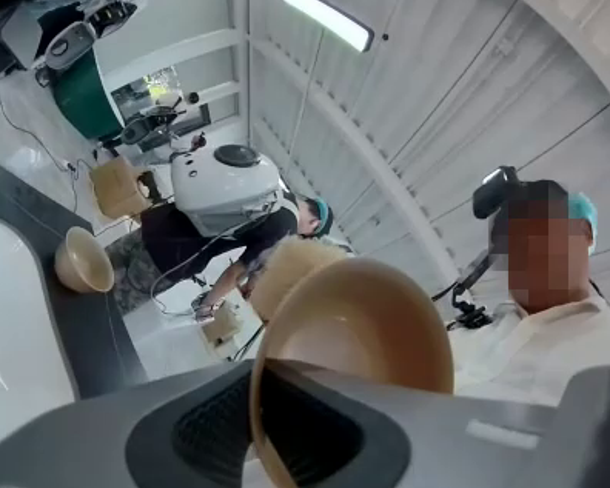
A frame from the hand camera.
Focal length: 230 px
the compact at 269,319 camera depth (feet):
No compact in this image
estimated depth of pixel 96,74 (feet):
5.0
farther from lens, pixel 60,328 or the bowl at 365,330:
pixel 60,328
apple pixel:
No apple visible
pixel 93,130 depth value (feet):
6.7
